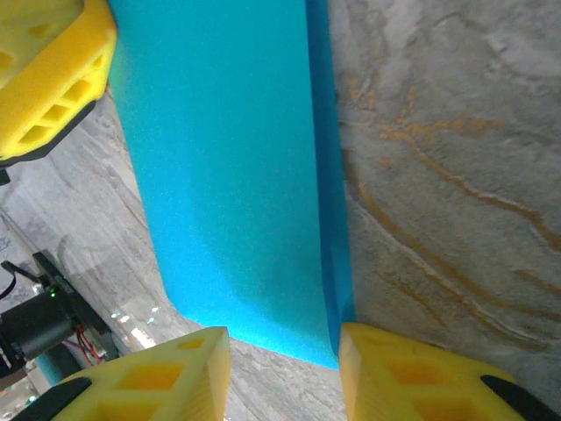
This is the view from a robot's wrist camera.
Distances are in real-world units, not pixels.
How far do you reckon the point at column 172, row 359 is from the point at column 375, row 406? 1.6 in
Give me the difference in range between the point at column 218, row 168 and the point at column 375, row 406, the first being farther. 1.6 in
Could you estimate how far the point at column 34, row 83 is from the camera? 3.9 in
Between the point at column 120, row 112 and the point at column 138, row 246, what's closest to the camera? the point at column 120, row 112
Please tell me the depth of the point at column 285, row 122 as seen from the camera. 3.1 in
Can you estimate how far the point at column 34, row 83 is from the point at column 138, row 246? 4.0 in
